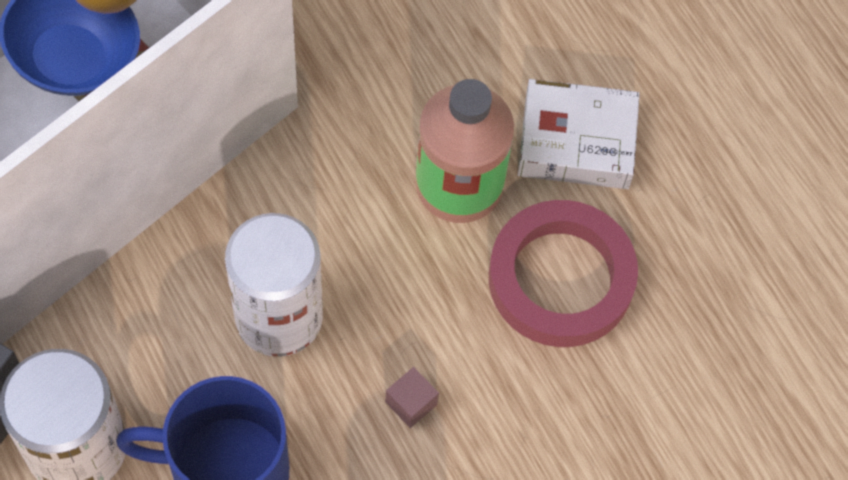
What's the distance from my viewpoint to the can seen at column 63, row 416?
1.2 meters.

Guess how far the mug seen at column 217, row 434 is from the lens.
1.3 meters.

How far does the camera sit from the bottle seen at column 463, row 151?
1.3 meters.

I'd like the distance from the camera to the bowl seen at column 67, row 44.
1.3 meters.

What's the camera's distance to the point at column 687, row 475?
1.3 meters.

